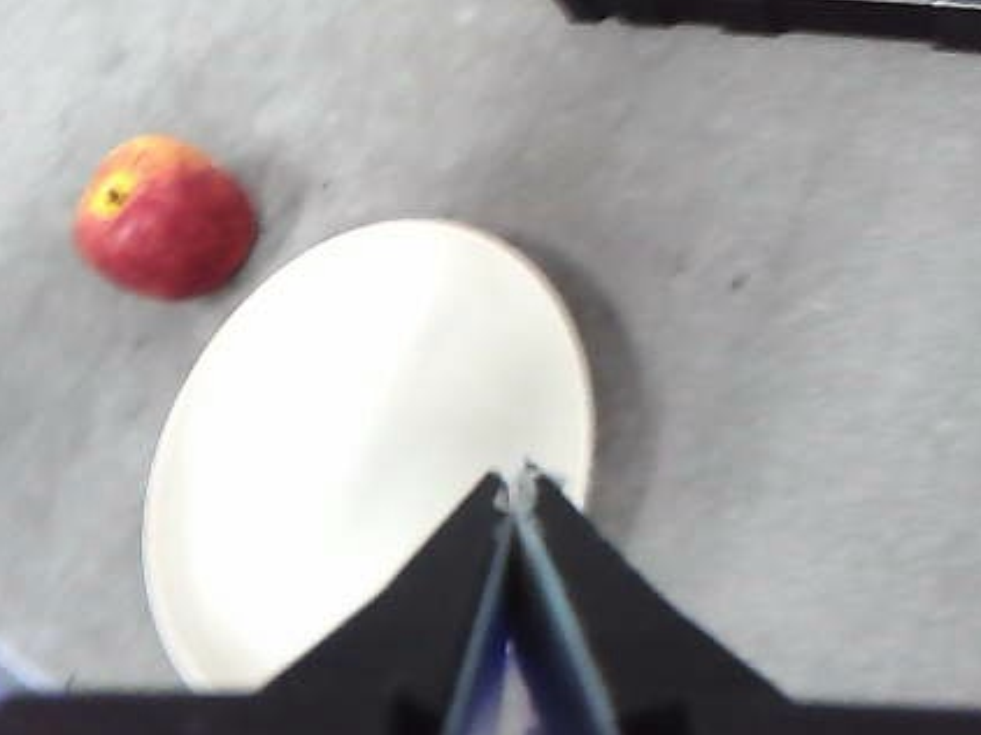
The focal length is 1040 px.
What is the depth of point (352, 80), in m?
0.524
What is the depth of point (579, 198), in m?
0.431
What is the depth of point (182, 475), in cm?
46.0
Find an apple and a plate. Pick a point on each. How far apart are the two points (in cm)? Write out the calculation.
Apple: pixel (166, 224), depth ≈ 46.0 cm
Plate: pixel (407, 364), depth ≈ 43.6 cm
Offset across the image ≈ 12.4 cm
Depth offset = 46.0 - 43.6 = 2.4 cm
Straight-line distance = sqrt(offset across the image^2 + depth offset^2) = sqrt(12.4^2 + 2.4^2) = 12.6 cm
